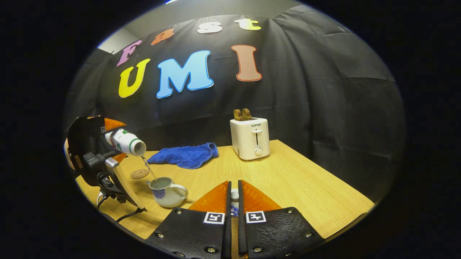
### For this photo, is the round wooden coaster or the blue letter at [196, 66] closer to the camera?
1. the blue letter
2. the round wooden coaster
2.

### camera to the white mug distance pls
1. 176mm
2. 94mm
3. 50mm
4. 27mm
1.

